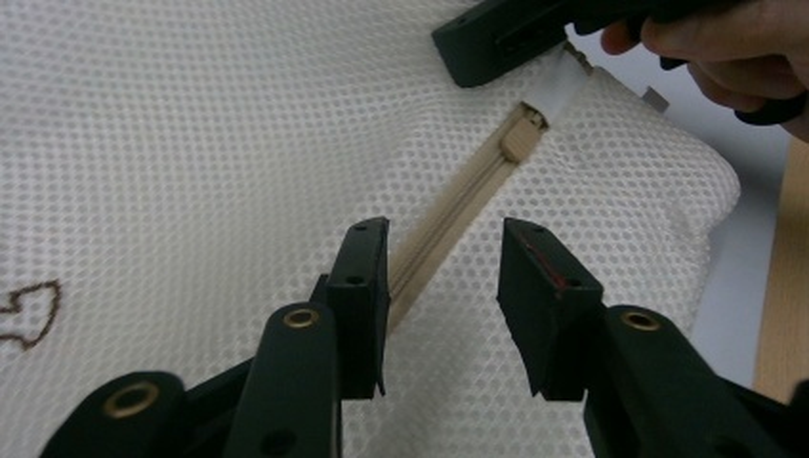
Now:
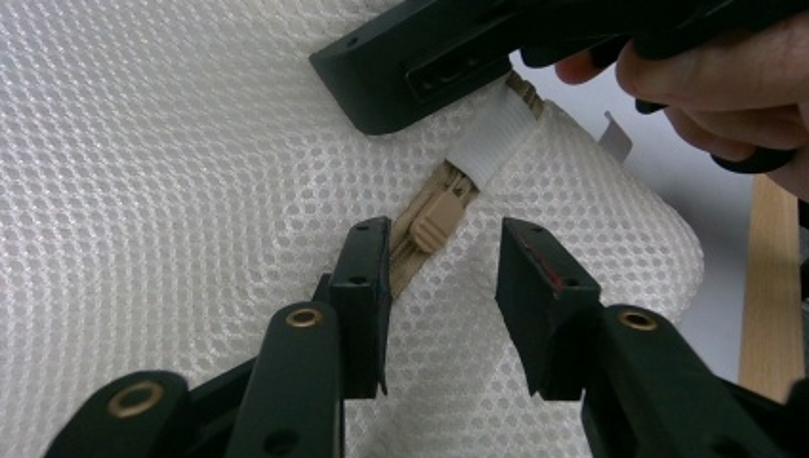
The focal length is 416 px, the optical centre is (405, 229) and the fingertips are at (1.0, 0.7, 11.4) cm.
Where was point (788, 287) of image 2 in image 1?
out of view
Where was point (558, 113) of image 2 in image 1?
[605, 72]
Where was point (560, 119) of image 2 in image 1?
[607, 75]
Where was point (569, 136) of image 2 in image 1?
[615, 87]
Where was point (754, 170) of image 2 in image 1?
[769, 122]
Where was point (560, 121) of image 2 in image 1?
[607, 77]
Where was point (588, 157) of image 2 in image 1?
[633, 104]
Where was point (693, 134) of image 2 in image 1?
[715, 92]
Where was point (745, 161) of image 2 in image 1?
[757, 111]
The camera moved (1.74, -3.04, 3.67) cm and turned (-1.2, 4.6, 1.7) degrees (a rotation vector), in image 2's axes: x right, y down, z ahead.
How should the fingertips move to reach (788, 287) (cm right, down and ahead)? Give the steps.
Same point in image 1: out of view, so can't triangulate
Depth ~ 16.9 cm
Right of the camera ~ 15.8 cm
Down from the camera ~ 2.4 cm
From the fingertips = (right, down, depth) - fingertips = (15.8, 2.4, 16.9) - (1.0, 0.7, 11.4) = (14.8, 1.7, 5.5) cm
Between the fingers? no
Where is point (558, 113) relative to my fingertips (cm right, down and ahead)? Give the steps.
Same point in image 1: (605, 72)
Lens distortion: small
Corrected for the turn = (605, 72) rotated by (1.2, -4.6, -1.7) degrees = (562, 62)
Shift in y = 62 - 113 = -51 px
Pixels from centre = 62 - 229 = -167 px
Depth = (focal length * move down - pixels from centre * move ahead) / shift = (416 * (-3.04) - (-167) * 3.67) / (-51) = (-1264.64 - (-612.89)) / (-51) = -651.75 / (-51) = 12.8 cm
Right of the camera = (x - centre x) * depth / focal length = (558 - 405) * 12.8 / 416 = 4.7 cm
Down from the camera = (y - centre y) * depth / focal length = (113 - 229) * 12.8 / 416 = -3.6 cm
From the fingertips = (right, down, depth) - fingertips = (4.7, -3.6, 12.8) - (1.0, 0.7, 11.4) = (3.7, -4.3, 1.4) cm
Between the fingers? no
